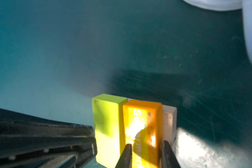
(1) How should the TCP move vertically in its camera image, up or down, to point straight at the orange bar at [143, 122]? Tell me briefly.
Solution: Up in the wrist-cam view.
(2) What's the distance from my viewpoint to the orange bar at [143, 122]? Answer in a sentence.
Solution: That's 9 centimeters.
